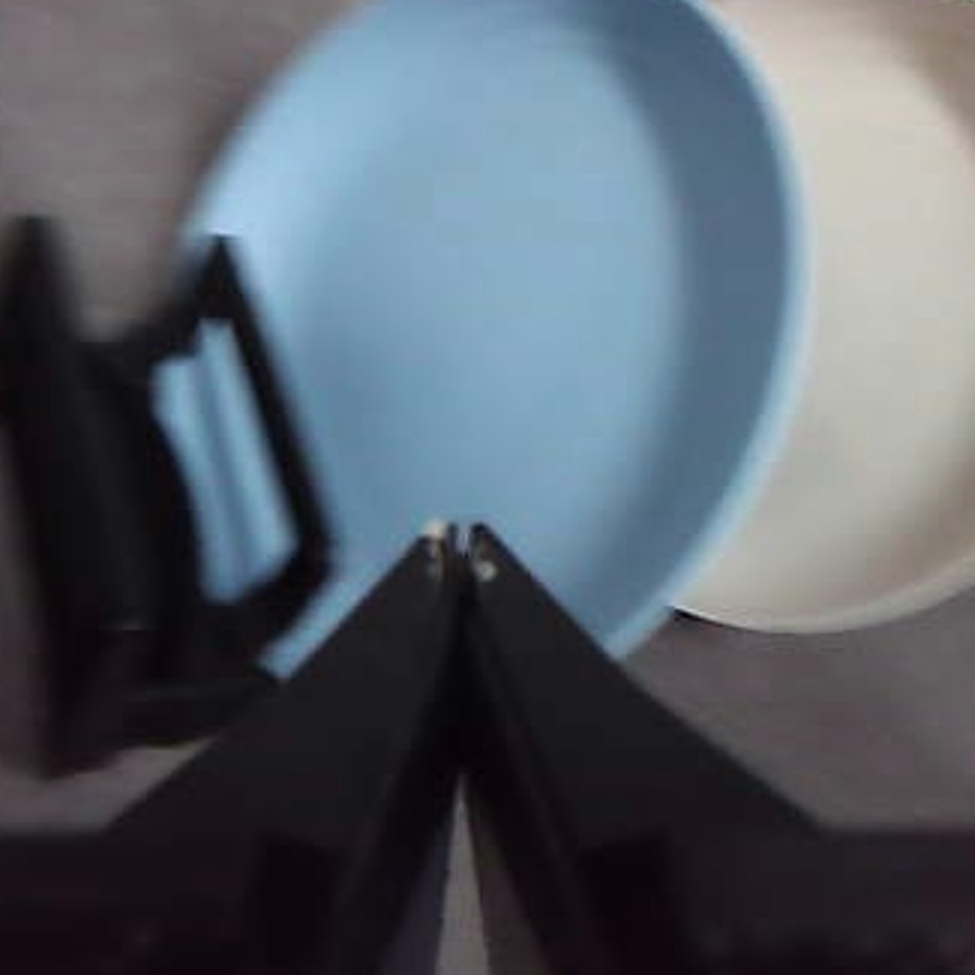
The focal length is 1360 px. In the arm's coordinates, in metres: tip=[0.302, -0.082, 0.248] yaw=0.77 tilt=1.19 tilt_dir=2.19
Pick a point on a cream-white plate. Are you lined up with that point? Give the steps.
Cream-white plate: pixel (952, 295)
Going straight down, the gripper lands: below the image
Error right in the image ≈ 0.193 m
Error up in the image ≈ 0.210 m
Image right, in the arm's axes = (cos(yaw), sin(yaw)) = (cos(0.77), sin(0.77)) = (0.718, 0.696)
Image up, in the arm's axes = (-sin(yaw), cos(yaw)) = (-0.696, 0.718)
Move = error right × image right + error up × image up = 0.193 × (0.718, 0.696) + 0.210 × (-0.696, 0.718) = (-0.008, 0.285) m
New position = tip + move = (0.302, -0.082) + (-0.008, 0.285) = (0.294, 0.203) m
Distance to move = √((-0.008)² + 0.285²) = 0.285 m
Lined up (within 0.02 m)? 0.285 ≥ 0.02, so no
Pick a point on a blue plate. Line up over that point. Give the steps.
Blue plate: pixel (511, 280)
Going straight down, the gripper lands: below the image
Error right in the image ≈ 0.062 m
Error up in the image ≈ 0.192 m
Image right, in the arm's axes = (cos(yaw), sin(yaw)) = (cos(0.77), sin(0.77)) = (0.718, 0.696)
Image up, in the arm's axes = (-sin(yaw), cos(yaw)) = (-0.696, 0.718)
Move = error right × image right + error up × image up = 0.062 × (0.718, 0.696) + 0.192 × (-0.696, 0.718) = (-0.089, 0.181) m
New position = tip + move = (0.302, -0.082) + (-0.089, 0.181) = (0.213, 0.099) m
Distance to move = √((-0.089)² + 0.181²) = 0.202 m
Lined up before moving (within 0.02 m)? 0.202 ≥ 0.02, so no
